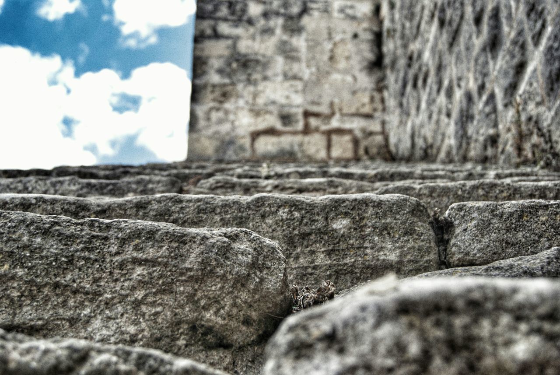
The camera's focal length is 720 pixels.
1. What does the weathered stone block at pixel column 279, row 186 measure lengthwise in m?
0.49
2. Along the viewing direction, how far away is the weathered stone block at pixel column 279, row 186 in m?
1.89
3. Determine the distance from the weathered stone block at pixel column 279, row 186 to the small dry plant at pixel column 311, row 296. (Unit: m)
0.68
